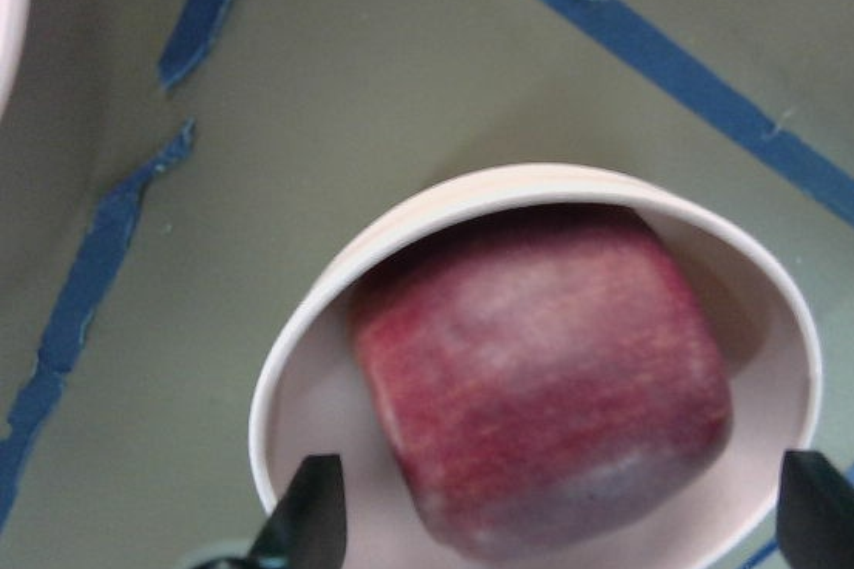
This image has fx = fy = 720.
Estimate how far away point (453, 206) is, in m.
0.144
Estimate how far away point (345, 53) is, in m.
0.159
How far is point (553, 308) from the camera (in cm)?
14.0
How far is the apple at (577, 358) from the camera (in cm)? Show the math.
True size: about 6.9 cm
Edges: (388, 438), (699, 308)
Size in pixels = sqrt((699 - 388)^2 + (438 - 308)^2) = 337 px
Depth = focal length * true size / size in pixels = 720 * 6.9 / 337 = 14.7 cm
